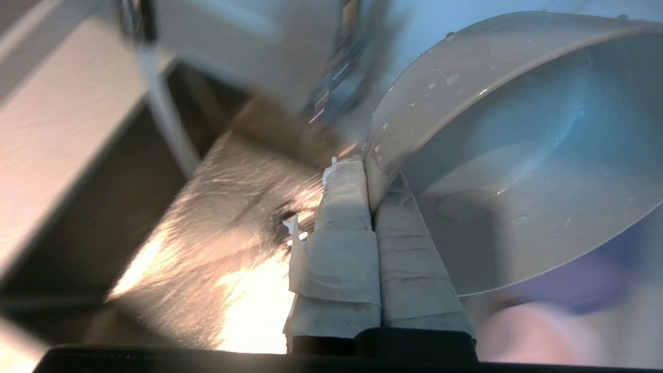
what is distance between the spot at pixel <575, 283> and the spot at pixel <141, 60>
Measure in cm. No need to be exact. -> 62cm or so.
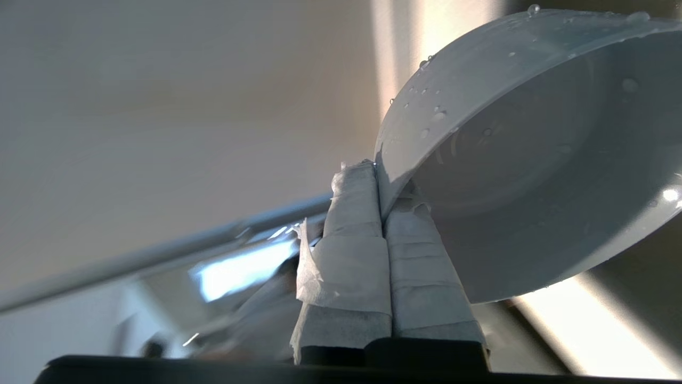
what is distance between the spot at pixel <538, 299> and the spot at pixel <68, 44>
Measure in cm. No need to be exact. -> 57cm or so.
